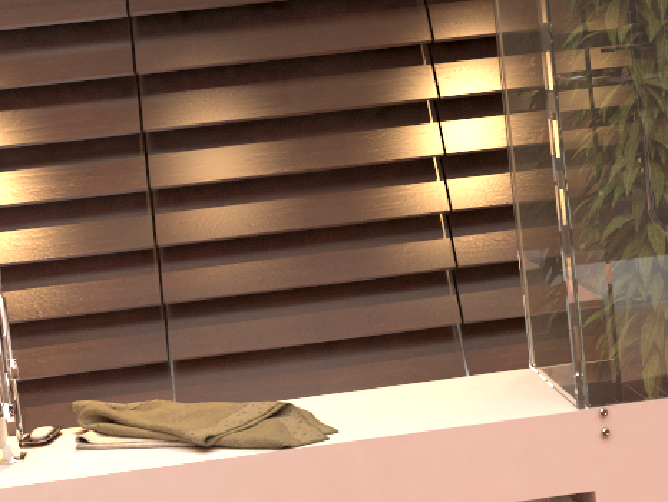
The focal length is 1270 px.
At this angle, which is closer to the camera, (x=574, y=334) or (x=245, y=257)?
(x=574, y=334)

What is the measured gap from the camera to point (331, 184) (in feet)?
14.0

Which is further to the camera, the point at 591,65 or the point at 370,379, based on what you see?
the point at 370,379

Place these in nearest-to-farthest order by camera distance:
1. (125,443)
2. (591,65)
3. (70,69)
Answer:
(591,65) < (125,443) < (70,69)

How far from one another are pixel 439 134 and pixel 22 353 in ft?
5.10

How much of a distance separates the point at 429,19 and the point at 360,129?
457mm

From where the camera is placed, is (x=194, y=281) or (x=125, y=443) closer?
(x=125, y=443)

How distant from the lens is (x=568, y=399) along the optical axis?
2.37 metres

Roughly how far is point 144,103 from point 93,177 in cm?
29

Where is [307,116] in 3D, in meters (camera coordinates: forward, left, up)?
(4.25, 0.09, 0.45)

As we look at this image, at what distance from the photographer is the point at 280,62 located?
4219 mm

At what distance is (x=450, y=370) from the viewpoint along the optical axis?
4.32m

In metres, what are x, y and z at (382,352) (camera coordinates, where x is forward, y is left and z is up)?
(4.34, -0.16, -0.34)

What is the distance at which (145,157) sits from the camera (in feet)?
14.1

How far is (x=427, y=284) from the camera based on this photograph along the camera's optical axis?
4.33m

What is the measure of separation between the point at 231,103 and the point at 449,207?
2.71ft

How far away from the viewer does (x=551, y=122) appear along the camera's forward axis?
2.24 metres

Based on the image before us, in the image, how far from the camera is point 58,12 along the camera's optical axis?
4052 mm

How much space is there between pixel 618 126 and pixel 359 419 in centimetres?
72

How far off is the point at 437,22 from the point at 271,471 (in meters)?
2.27

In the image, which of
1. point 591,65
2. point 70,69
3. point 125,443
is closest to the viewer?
point 591,65

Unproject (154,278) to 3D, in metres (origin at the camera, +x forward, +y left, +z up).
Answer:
(4.22, 0.59, -0.09)

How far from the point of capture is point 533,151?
2.38m
